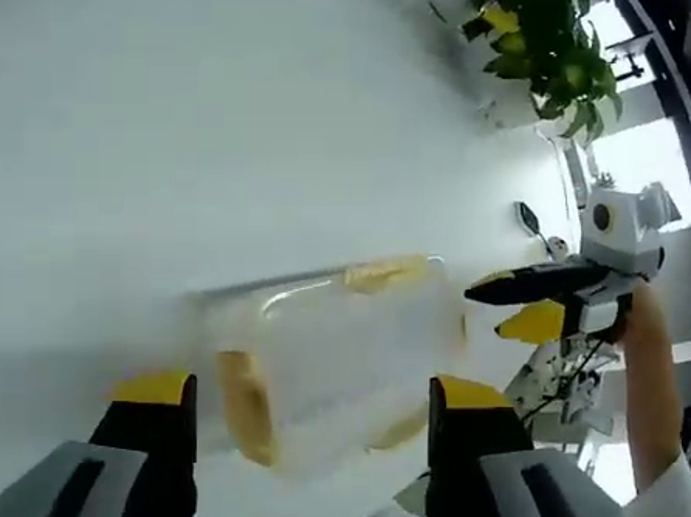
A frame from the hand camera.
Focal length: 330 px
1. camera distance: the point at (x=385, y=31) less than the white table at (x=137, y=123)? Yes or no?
No.
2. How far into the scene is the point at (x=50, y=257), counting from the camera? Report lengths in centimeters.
Looks like 12.7 cm.
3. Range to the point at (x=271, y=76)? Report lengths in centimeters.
The camera is 24.0 cm from the point at (x=271, y=76).
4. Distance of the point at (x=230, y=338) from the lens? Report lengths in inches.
It's about 7.8 in away.
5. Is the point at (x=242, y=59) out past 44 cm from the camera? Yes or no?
No.
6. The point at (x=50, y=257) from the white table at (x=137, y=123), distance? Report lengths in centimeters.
Estimated: 10.2 cm.
